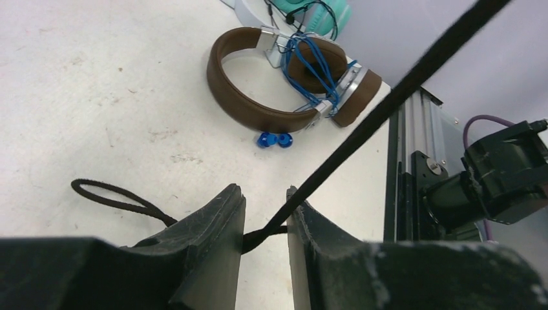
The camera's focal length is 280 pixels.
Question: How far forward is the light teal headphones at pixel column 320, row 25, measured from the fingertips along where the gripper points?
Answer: Around 35 cm

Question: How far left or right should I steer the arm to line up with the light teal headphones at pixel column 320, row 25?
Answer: 8 cm right

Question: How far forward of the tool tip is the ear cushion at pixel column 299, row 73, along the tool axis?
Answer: Around 24 cm

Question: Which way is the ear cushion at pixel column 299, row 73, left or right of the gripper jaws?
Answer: Right

